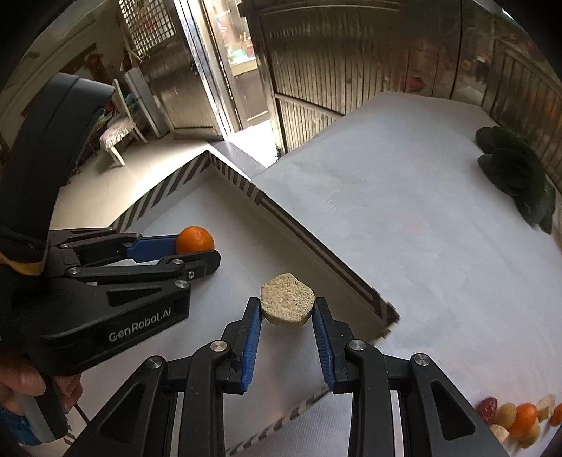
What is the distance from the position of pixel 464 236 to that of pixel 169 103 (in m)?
2.356

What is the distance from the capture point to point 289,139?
102.5 centimetres

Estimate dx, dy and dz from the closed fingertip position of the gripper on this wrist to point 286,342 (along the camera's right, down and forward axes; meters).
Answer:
(0.002, 0.024, 0.004)

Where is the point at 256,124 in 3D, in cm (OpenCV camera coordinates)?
(-23.6, -114.1, 174.6)

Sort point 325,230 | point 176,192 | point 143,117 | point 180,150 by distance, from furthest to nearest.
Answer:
1. point 143,117
2. point 180,150
3. point 176,192
4. point 325,230

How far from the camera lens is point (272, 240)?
170 mm

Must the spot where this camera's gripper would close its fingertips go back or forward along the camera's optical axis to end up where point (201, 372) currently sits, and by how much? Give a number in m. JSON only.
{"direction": "back", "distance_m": 0.069}

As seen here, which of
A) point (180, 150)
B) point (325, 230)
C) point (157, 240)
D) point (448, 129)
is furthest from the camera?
point (180, 150)

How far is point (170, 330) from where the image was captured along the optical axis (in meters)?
0.147

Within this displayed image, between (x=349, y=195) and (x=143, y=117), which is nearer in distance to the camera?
(x=349, y=195)

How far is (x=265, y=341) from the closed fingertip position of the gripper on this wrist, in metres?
0.028

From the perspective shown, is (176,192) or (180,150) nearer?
(176,192)

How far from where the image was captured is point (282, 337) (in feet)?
0.444

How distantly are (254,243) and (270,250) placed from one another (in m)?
0.016

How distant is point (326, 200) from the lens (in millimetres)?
188

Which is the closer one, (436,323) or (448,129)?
(436,323)

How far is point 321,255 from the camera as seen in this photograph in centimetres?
13.3

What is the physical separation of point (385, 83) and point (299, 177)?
500mm

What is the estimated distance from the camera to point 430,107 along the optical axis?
263 millimetres

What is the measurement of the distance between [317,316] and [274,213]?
8.3cm

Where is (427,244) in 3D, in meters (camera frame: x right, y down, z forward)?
(0.121, -0.004, 0.151)

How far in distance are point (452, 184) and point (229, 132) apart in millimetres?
1885

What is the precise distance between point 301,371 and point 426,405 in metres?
0.092

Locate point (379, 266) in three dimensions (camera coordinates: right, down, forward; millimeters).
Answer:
(72, 13, 150)

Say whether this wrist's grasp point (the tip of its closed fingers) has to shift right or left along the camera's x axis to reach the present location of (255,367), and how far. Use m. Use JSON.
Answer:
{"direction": "left", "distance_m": 0.019}

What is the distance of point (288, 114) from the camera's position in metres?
0.876

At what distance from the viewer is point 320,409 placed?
0.109m
